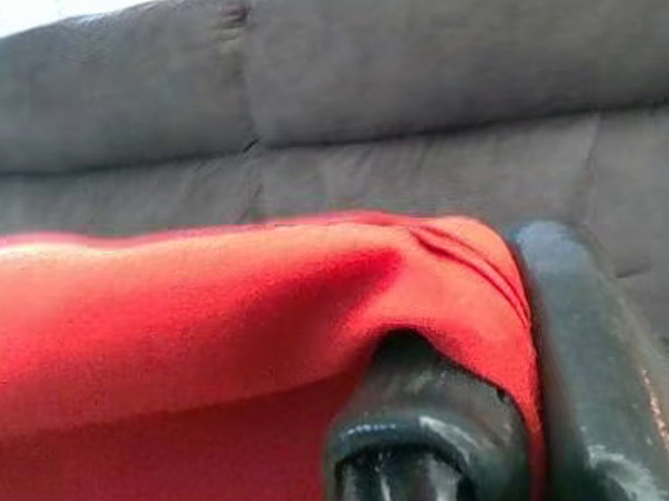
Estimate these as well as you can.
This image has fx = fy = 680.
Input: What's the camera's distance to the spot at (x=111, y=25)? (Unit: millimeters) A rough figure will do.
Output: 857
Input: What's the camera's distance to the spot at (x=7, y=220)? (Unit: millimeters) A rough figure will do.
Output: 976
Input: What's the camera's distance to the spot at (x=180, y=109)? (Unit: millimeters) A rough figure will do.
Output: 841
